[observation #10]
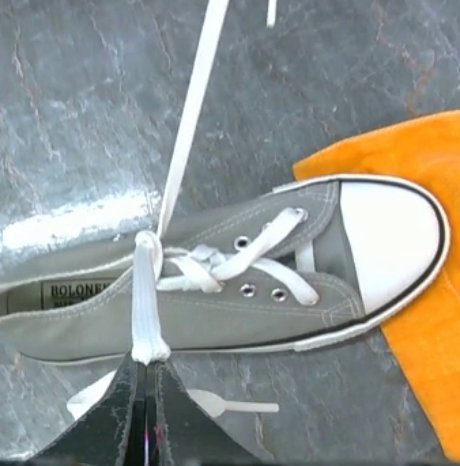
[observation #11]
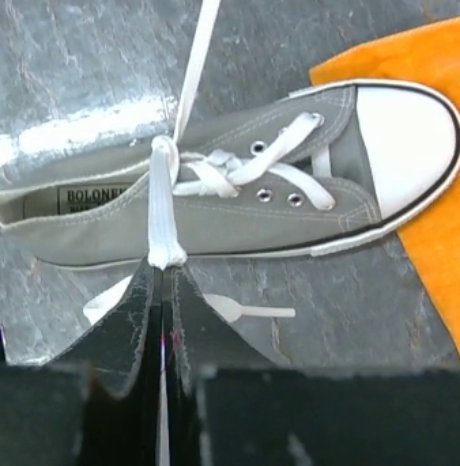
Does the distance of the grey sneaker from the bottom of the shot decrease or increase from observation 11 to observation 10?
decrease

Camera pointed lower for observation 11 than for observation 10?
yes

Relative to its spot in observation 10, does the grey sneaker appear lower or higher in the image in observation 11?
higher

